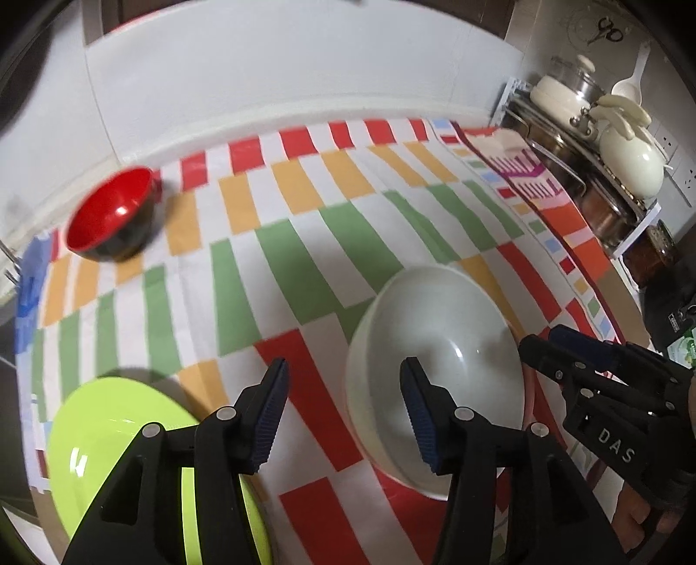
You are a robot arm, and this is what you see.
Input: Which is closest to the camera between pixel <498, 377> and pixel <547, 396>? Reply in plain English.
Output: The closer one is pixel <498, 377>.
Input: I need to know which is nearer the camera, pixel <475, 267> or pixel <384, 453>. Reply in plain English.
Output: Closer: pixel <384, 453>
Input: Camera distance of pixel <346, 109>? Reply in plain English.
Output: Roughly 341 mm.
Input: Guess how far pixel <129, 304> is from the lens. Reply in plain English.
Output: 193 mm, roughly.
